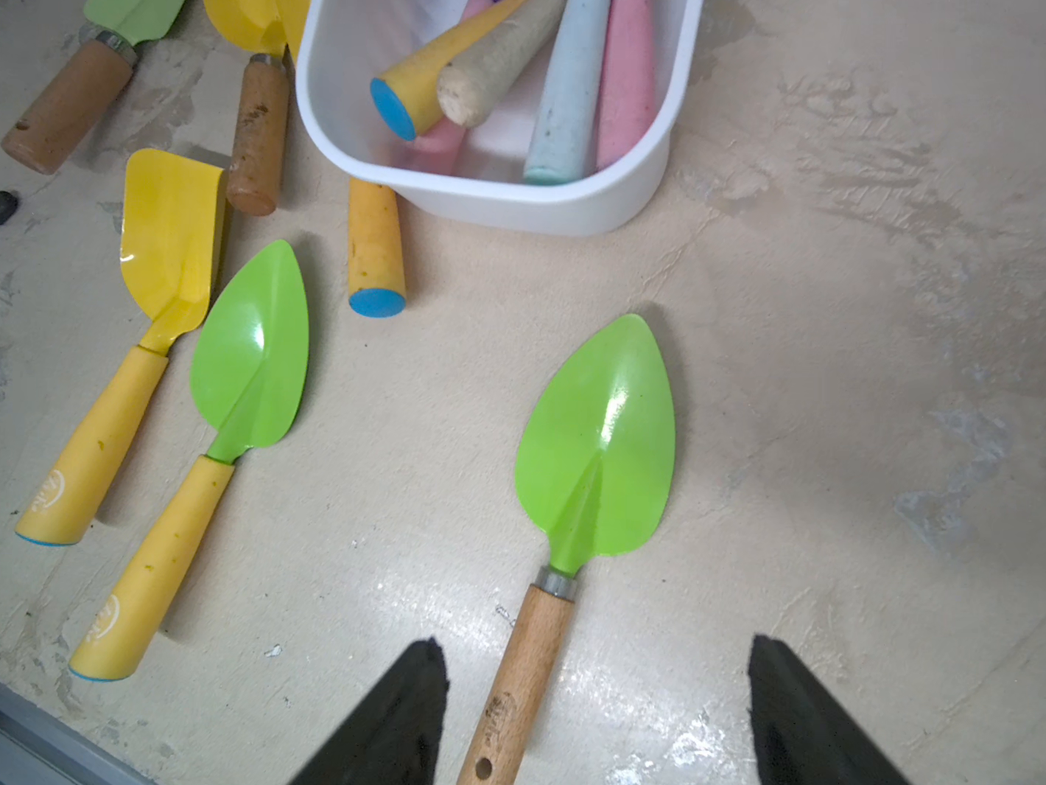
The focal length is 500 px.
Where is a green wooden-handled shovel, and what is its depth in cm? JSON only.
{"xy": [594, 466], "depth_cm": 23.5}
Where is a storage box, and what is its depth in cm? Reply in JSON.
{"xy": [388, 0], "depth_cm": 25.6}
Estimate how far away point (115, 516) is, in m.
0.284
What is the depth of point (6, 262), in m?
0.320
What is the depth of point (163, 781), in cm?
25.9
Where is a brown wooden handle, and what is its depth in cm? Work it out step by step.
Position in the image: (260, 132)
Endpoints: (249, 213), (269, 58)
Apparent span = √((269 - 249)² + (213 - 58)²) = 156 px
Real span ≈ 8.8 cm
Depth = focal length × real span / apparent span = 500 × 8.8 / 156 = 28.2 cm
